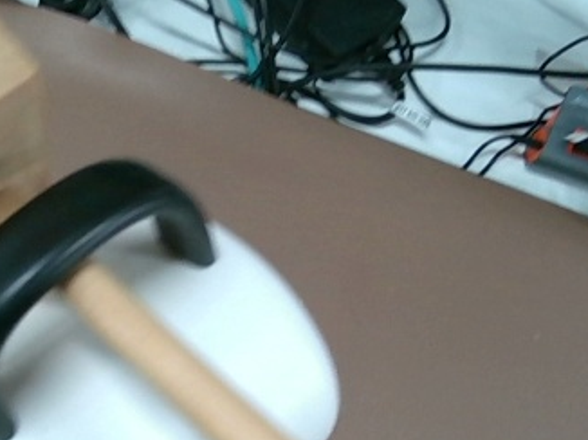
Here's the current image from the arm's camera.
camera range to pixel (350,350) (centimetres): 47.6
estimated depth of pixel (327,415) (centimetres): 16.4
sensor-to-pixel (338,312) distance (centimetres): 48.5
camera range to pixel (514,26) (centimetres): 64.8
